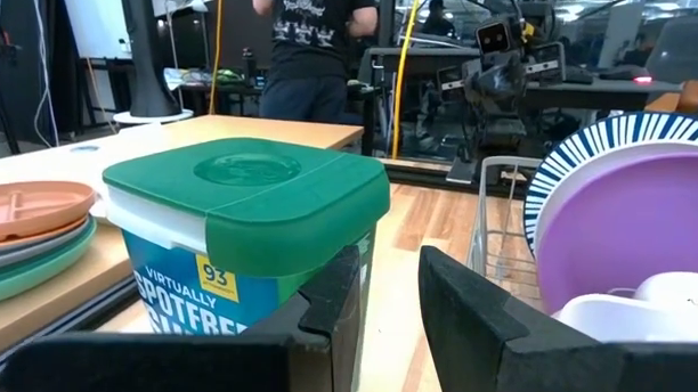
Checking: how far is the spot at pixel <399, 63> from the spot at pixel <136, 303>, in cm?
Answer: 88.5
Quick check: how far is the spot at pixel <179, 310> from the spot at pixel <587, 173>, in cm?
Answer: 35.1
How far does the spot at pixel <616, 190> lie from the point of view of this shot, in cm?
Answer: 31.7
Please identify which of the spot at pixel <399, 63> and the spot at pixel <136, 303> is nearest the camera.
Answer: spot at pixel <136, 303>
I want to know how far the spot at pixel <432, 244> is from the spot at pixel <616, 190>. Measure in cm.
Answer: 27.5
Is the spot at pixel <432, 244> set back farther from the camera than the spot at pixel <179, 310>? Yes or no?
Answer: Yes
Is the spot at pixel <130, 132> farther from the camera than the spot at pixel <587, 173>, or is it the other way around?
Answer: spot at pixel <130, 132>
